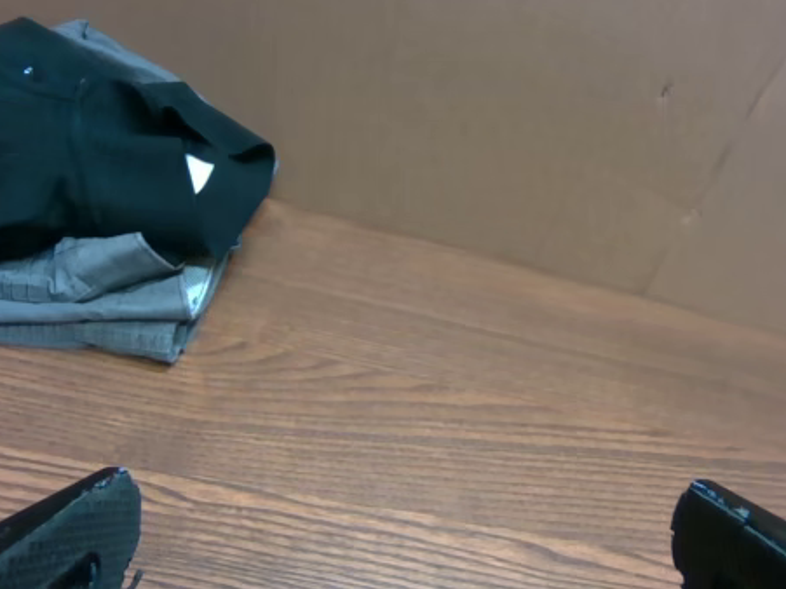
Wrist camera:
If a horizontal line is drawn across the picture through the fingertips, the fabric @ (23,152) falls above it.
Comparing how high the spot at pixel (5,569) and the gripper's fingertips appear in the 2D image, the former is lower.
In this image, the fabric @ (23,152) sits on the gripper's left.
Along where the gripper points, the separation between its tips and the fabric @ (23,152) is 260 mm.
